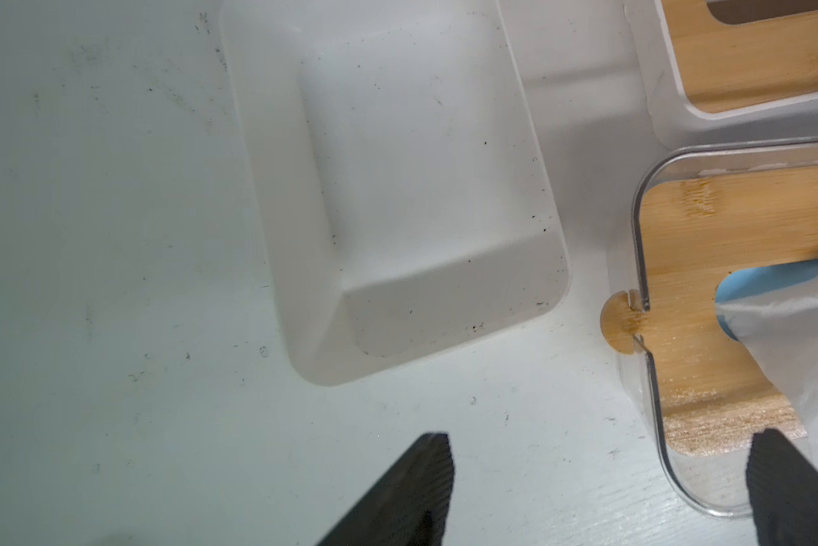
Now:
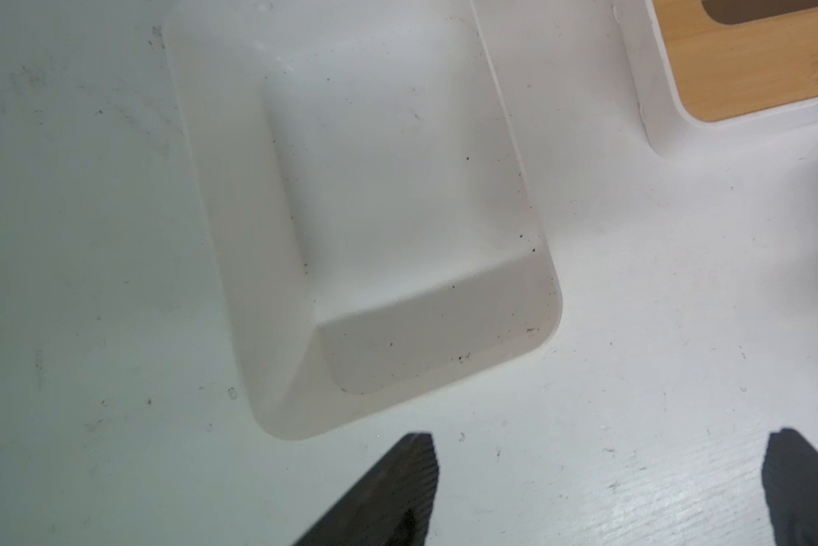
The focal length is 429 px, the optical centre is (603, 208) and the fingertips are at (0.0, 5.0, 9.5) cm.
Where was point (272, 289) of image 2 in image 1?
[306, 255]
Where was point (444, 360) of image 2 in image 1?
[458, 328]
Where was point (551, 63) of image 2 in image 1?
[566, 57]
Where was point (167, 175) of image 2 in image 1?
[210, 150]
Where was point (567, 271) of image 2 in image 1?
[575, 250]
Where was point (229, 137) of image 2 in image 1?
[271, 115]
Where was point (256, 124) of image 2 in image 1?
[293, 105]
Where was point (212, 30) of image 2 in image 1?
[259, 16]
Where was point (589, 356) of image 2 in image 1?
[593, 330]
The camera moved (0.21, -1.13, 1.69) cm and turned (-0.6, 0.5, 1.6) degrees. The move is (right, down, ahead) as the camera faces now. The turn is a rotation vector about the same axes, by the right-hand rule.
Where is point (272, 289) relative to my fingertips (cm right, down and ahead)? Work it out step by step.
Same point in image 1: (306, 255)
Lens distortion: small
With the camera's turn undone = (306, 255) rotated by (0.6, -0.5, -1.6) degrees = (302, 259)
Shift in x = 302 - 272 = 30 px
Pixels from centre = 302 - 603 = -301 px
Depth = (focal length * move right - pixels from centre * move ahead) / shift = (429 * 0.21 - (-301) * 1.69) / 30 = (90.09 - (-508.69)) / 30 = 598.78 / 30 = 20.0 cm
Right of the camera ~ -15.4 cm
Down from the camera ~ 3.6 cm
Offset = (right, down, depth) - fingertips = (-15.4, 3.6, 20.0) - (0.0, 5.0, 9.5) = (-15.4, -1.4, 10.5) cm
Between the fingers? no
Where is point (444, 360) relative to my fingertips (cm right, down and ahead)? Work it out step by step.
Same point in image 1: (458, 328)
Lens distortion: small
With the camera's turn undone = (458, 328) rotated by (0.6, -0.5, -1.6) degrees = (458, 328)
Shift in y = 328 - 360 = -32 px
Pixels from centre = 328 - 208 = 120 px
Depth = (focal length * move down - pixels from centre * move ahead) / shift = (429 * (-1.13) - 120 * 1.69) / (-32) = (-484.77 - 202.8) / (-32) = -687.57 / (-32) = 21.5 cm
Right of the camera ~ -7.9 cm
Down from the camera ~ 7.1 cm
Offset = (right, down, depth) - fingertips = (-7.9, 7.1, 21.5) - (0.0, 5.0, 9.5) = (-7.9, 2.1, 12.0) cm
Between the fingers? no
